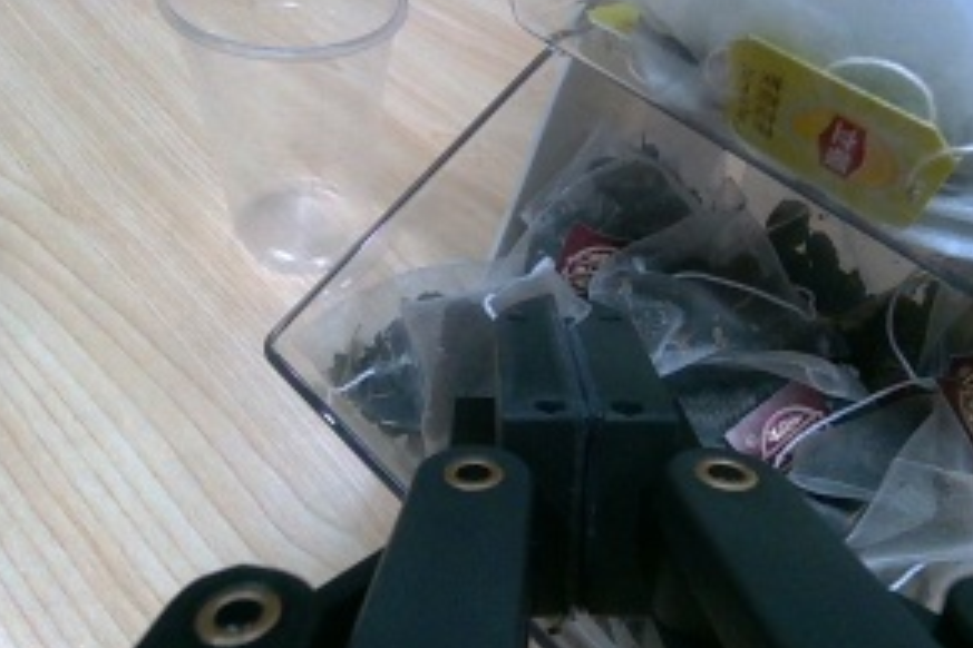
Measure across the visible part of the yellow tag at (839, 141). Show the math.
True size ≈ 3.2 cm
Edges: (731, 88), (938, 189)
Size in the image = sqrt((938 - 731)^2 + (189 - 88)^2) = 230 px
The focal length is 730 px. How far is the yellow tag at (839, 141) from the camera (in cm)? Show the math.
Depth = focal length * true size / size in the image = 730 * 3.2 / 230 = 10.2 cm
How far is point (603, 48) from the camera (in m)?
0.13
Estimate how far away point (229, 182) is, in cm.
24.7
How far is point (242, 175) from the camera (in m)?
0.24
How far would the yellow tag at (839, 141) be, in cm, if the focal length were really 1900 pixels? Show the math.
Depth = focal length * true size / size in the image = 1900 * 3.2 / 230 = 26.4 cm
